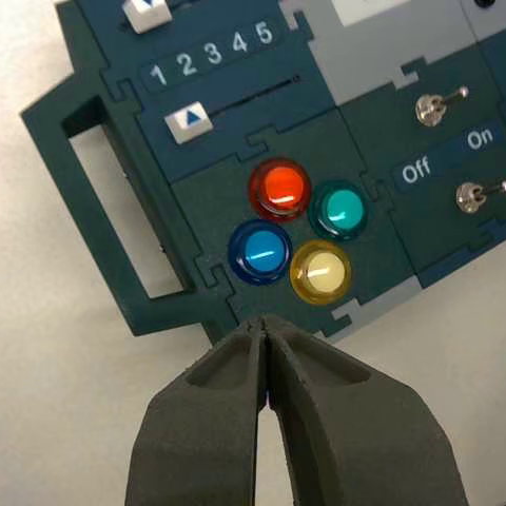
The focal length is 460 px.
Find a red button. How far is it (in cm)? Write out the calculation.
Pixel: (278, 181)
Endpoints: (280, 158), (280, 220)
Size in the image = 220 - 158 = 62 px
True size ≈ 3.1 cm
Distance = focal length × true size / size in the image = 460 × 3.1 / 62 = 23.0 cm
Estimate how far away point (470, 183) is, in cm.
25.6
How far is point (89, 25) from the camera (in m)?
0.216
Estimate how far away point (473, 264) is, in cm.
35.7
